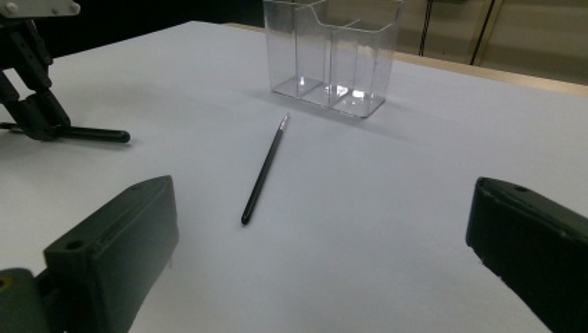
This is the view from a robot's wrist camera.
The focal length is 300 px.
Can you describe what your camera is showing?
A thin dark stick with a lighter tip lies on a white tabletop between your dark gripper fingers, with a clear divided holder behind it and part of another black mechanism at the left.
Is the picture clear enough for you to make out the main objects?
Yes, the main objects are easy to make out, though the image is a little grainy and soft.
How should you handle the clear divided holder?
Grip it gently by a wall and avoid squeezing hard, since its thin, clear sides could crack or scratch.
Camera-to-pixel [516, 151] range? No need to be exact.
10 inches
